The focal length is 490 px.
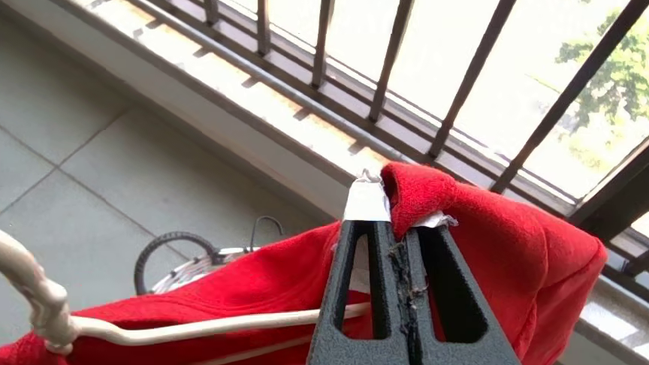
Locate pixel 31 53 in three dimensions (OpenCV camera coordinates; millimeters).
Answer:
(-749, -329, 1289)

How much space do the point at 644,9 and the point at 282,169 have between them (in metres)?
0.649

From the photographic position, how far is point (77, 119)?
118.8cm

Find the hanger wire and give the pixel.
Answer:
[203, 327]

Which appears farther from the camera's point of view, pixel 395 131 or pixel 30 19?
pixel 30 19

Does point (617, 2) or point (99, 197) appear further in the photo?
point (99, 197)

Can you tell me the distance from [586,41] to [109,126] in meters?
1.022

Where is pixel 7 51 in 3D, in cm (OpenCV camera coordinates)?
(-81.0, -33.4, 128.8)

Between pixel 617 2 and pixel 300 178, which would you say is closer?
pixel 617 2

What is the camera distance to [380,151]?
851 millimetres

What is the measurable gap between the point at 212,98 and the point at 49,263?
47.8cm

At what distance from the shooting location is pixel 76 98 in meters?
1.220

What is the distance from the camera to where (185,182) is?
1103mm

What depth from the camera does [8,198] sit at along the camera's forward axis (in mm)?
1071

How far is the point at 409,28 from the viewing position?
705 mm

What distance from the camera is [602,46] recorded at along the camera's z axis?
1.790 feet

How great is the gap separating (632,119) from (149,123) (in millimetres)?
1001

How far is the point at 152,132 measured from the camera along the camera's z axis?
117.3 centimetres
